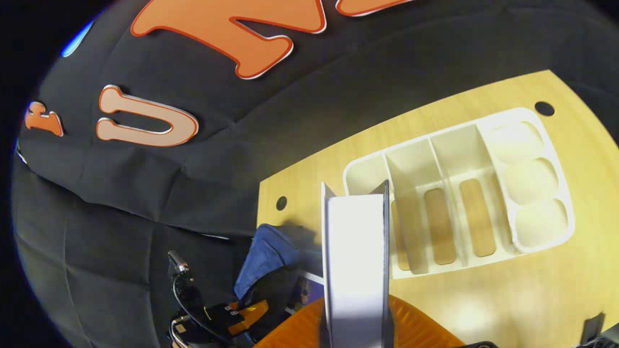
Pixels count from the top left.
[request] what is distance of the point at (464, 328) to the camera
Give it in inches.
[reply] Close to 11.1 inches.
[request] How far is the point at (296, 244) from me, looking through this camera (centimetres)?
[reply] Somewhere near 56.8 centimetres.
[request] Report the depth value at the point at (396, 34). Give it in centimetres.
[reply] 31.2 centimetres or so.
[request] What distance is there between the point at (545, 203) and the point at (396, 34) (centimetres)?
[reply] Somewhere around 38.9 centimetres.
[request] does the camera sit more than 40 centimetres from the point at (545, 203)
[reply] No.
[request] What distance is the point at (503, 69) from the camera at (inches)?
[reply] The depth is 14.3 inches.
